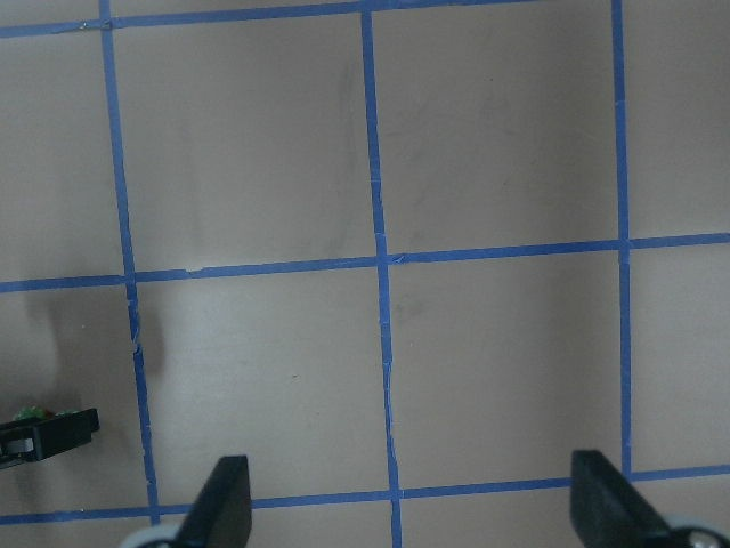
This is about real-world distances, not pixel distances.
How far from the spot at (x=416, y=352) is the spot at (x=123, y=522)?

0.344m

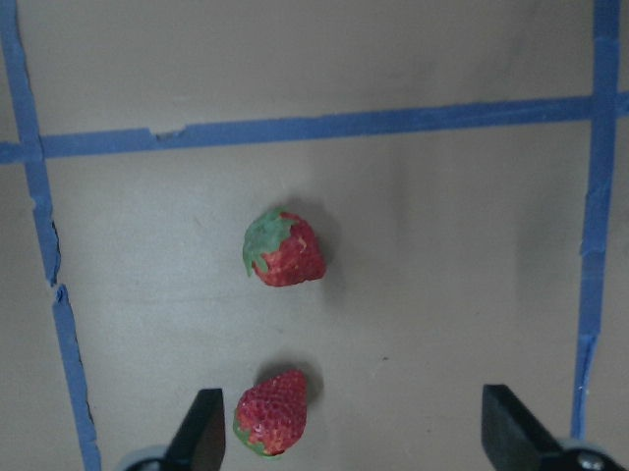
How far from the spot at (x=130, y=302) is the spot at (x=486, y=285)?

0.164m

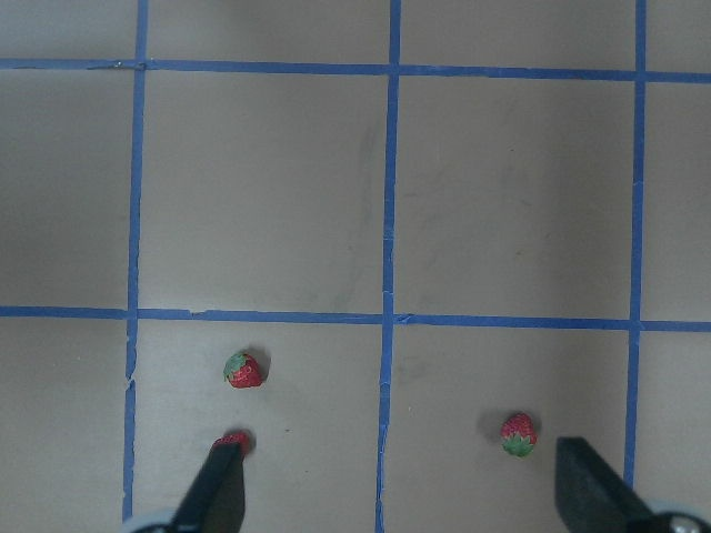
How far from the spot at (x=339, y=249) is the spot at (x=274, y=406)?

0.163m

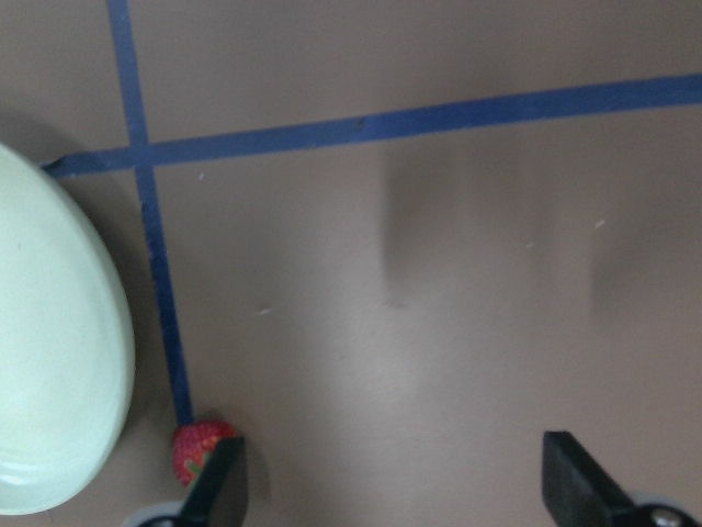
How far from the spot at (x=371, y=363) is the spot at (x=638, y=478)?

0.117m

